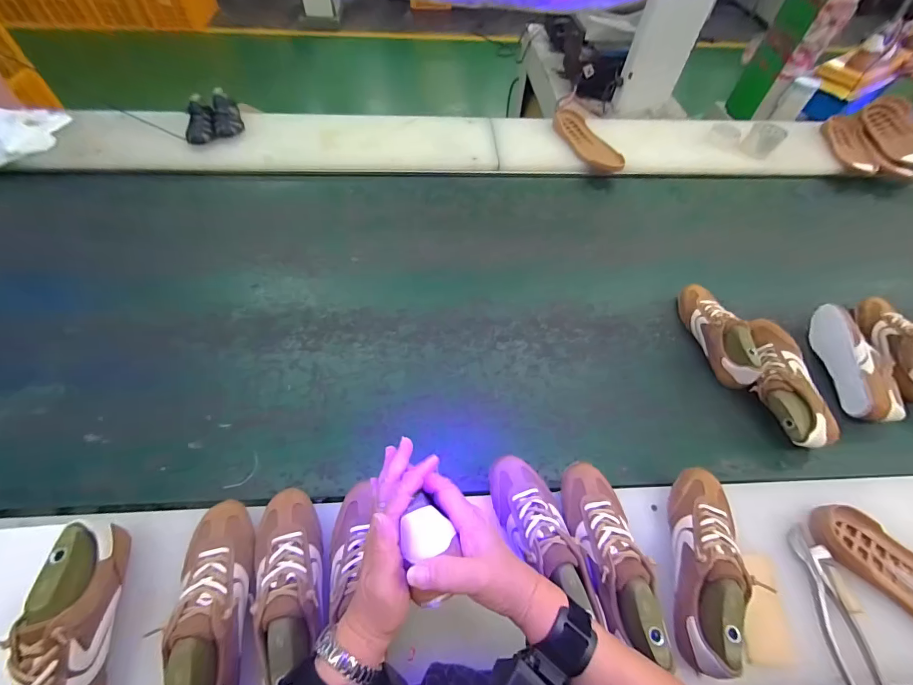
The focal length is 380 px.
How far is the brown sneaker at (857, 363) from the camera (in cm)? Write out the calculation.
Edges: (826, 303), (885, 422)
Actual size across the line of sight ≈ 25.6 cm
Size in pixels = √((885 − 826)² + (422 − 303)²) = 133 px
Distance from the camera = focal length × actual size / size in pixels = 380 × 25.6 / 133 = 73.1 cm
